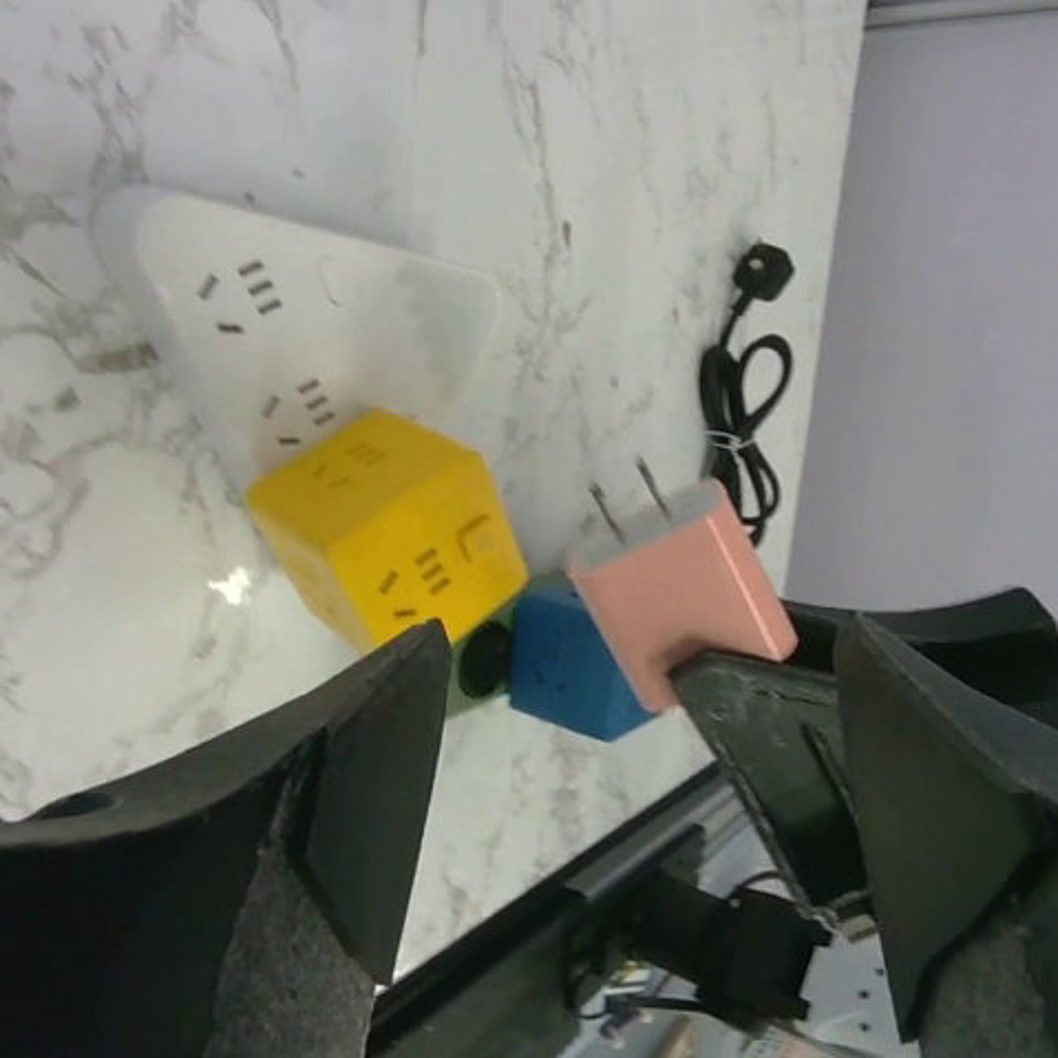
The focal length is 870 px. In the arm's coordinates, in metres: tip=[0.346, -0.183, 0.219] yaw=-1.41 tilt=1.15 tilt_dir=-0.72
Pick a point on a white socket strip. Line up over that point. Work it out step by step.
White socket strip: at (290, 328)
Going straight down, the gripper lands at: (31, 505)
Gap right in the image ≈ 0.067 m
Gap up in the image ≈ 0.049 m
Image right, in the arm's axes = (cos(yaw), sin(yaw)) = (cos(-1.41), sin(-1.41)) = (0.160, -0.987)
Image up, in the arm's axes = (-sin(yaw), cos(yaw)) = (0.987, 0.160)
Move = gap right · image right + gap up · image up = 0.067 · (0.160, -0.987) + 0.049 · (0.987, 0.160) = (0.059, -0.058) m
New position = tip + move = (0.346, -0.183) + (0.059, -0.058) = (0.405, -0.241) m
Distance to move = √(0.059² + (-0.058)²) = 0.083 m
Lined up before moving (within 0.02 m)? 0.083 ≥ 0.02, so no
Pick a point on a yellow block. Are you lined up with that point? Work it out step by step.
Yellow block: at (383, 522)
Going straight down, the gripper lands at: (31, 505)
Gap right in the image ≈ 0.056 m
Gap up in the image ≈ -0.007 m
Image right, in the arm's axes = (cos(yaw), sin(yaw)) = (cos(-1.41), sin(-1.41)) = (0.160, -0.987)
Image up, in the arm's axes = (-sin(yaw), cos(yaw)) = (0.987, 0.160)
Move = gap right · image right + gap up · image up = 0.056 · (0.160, -0.987) + (-0.007) · (0.987, 0.160) = (0.002, -0.056) m
New position = tip + move = (0.346, -0.183) + (0.002, -0.056) = (0.348, -0.239) m
Distance to move = √(0.002² + (-0.056)²) = 0.056 m
Lined up (within 0.02 m)? 0.056 ≥ 0.02, so no
